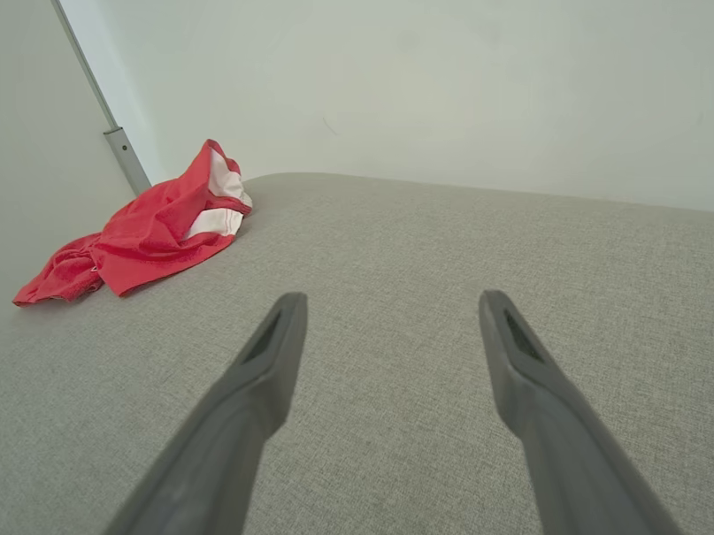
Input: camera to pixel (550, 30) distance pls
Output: 17.7 inches from the camera.
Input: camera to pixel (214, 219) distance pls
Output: 17.1 inches from the camera.
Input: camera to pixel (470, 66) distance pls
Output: 20.7 inches from the camera.
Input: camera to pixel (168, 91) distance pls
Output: 37.1 inches from the camera.
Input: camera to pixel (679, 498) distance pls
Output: 6.0 inches from the camera.
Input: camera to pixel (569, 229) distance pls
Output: 12.8 inches from the camera.
